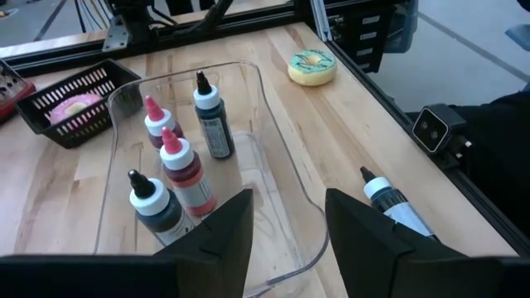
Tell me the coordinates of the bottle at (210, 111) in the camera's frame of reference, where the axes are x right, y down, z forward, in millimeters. (-64, -45, 302)
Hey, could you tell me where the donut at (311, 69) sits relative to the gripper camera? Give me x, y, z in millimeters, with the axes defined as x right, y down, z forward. (72, -132, 435)
